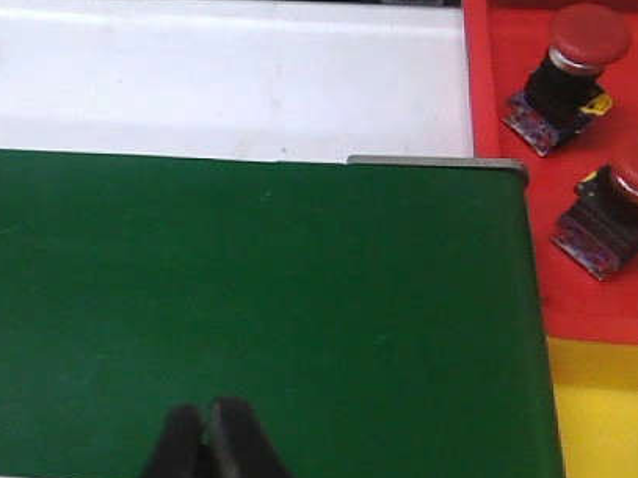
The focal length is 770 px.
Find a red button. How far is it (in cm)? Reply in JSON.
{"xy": [591, 35], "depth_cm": 36.2}
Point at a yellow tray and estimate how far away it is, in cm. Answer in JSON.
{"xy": [634, 403], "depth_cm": 35.2}
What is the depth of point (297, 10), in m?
0.484
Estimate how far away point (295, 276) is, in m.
0.318
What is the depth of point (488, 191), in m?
0.333
